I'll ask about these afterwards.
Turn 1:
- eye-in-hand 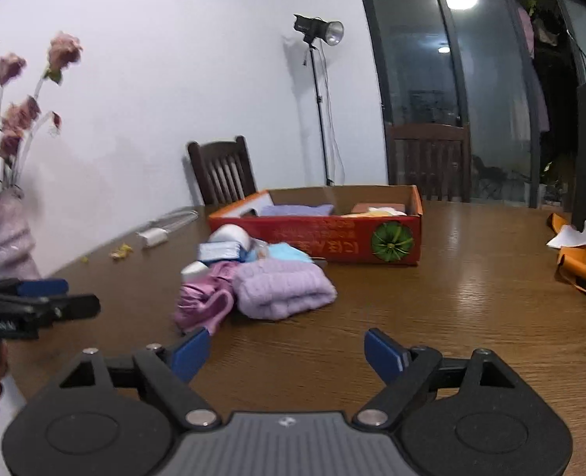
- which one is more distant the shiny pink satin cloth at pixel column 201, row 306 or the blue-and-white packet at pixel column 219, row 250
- The blue-and-white packet.
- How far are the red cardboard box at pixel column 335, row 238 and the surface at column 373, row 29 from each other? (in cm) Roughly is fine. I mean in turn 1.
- 200 cm.
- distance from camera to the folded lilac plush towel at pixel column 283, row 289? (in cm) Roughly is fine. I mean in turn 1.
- 29 cm.
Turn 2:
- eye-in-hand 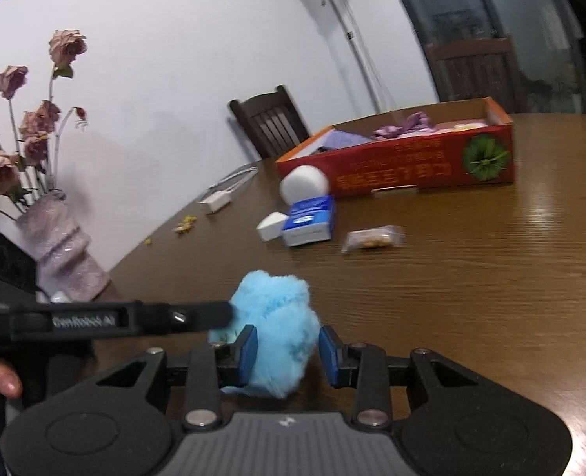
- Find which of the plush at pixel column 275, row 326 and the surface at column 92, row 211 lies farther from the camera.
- The surface at column 92, row 211.
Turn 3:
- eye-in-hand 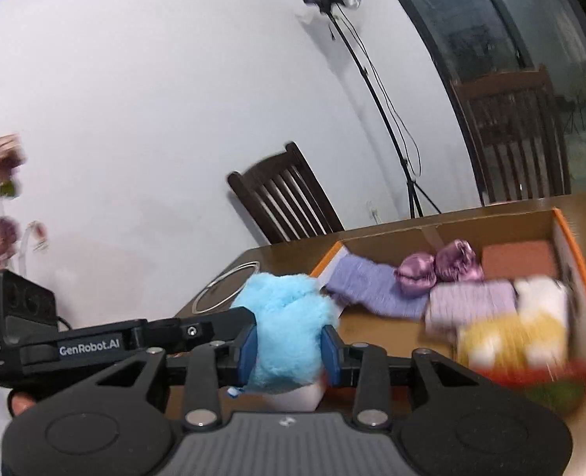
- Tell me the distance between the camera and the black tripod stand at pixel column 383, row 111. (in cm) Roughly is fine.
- 145 cm.
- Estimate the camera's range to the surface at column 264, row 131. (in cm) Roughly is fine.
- 107 cm.
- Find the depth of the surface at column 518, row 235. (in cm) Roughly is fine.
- 28 cm.
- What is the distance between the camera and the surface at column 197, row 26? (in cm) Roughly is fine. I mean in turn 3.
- 88 cm.
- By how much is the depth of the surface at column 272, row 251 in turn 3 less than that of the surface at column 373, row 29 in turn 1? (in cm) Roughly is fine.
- 85 cm.
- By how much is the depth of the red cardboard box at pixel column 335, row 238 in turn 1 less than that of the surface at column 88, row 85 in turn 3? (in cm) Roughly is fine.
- 18 cm.
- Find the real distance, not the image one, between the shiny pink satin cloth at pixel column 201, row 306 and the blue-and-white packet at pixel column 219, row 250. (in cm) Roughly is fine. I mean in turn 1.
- 10 cm.
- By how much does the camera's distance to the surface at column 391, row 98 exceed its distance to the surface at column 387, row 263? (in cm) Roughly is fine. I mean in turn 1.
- 143 cm.
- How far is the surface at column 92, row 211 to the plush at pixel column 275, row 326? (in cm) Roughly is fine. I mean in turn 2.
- 67 cm.
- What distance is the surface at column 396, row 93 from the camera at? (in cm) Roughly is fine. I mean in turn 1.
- 180 cm.
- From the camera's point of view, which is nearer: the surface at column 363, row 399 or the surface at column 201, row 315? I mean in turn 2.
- The surface at column 363, row 399.
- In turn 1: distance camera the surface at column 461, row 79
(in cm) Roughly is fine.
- 153 cm.
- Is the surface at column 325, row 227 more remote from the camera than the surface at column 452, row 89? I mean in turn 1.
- No.
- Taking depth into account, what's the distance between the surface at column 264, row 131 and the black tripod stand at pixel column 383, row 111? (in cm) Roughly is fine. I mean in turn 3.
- 77 cm.
